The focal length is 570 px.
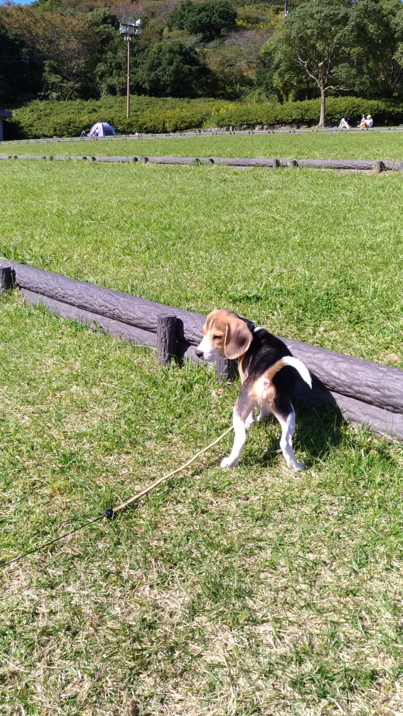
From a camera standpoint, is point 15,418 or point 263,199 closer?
point 15,418

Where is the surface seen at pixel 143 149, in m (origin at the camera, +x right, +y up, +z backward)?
(-2.18, 7.76, -21.44)

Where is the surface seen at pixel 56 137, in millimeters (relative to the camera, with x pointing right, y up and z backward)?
(-9804, 14820, -38704)

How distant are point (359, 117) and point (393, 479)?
43.2 meters

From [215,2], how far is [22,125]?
3966cm

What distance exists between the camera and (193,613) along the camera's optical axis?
221cm

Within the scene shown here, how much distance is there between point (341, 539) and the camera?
8.25 ft

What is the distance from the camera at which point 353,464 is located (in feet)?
9.49

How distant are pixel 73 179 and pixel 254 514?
11678 millimetres

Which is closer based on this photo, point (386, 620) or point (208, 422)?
point (386, 620)

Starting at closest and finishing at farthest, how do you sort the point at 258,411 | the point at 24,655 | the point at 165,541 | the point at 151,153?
the point at 24,655
the point at 165,541
the point at 258,411
the point at 151,153

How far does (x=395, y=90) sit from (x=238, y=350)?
4830 cm

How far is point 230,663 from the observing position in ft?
6.57

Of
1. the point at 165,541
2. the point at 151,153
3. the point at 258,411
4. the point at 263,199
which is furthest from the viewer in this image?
the point at 151,153

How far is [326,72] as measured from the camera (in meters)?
37.2

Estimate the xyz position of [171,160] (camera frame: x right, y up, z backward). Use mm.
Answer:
(-774, 5092, -14827)

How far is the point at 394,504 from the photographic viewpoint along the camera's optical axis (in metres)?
2.66

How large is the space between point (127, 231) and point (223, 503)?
543 centimetres

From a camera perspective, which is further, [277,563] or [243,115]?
[243,115]

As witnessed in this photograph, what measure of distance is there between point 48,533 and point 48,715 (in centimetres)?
89

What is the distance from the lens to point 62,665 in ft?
6.69

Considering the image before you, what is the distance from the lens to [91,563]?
249 centimetres

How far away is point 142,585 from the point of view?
7.74 ft
